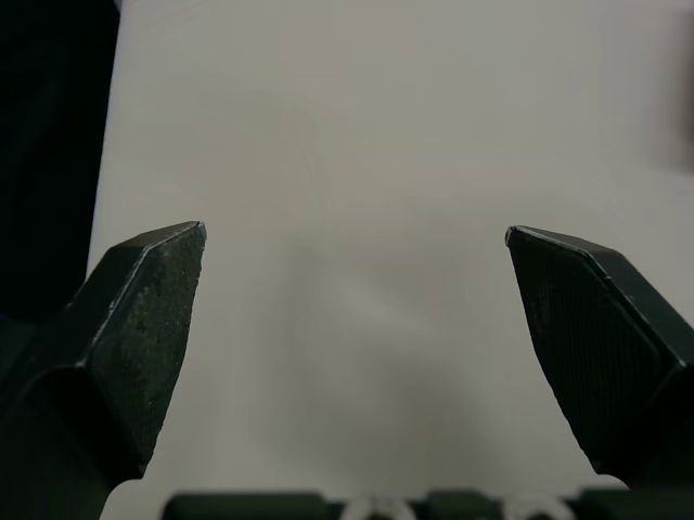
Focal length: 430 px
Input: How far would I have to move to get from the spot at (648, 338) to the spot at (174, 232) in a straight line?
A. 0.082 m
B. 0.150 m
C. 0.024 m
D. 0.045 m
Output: A
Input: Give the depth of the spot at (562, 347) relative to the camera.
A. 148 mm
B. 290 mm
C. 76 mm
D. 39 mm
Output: C
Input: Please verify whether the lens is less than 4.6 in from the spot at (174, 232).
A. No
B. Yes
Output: B
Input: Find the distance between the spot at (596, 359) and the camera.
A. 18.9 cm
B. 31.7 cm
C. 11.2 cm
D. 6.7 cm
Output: D
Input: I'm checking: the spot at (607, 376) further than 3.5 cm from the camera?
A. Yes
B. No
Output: A
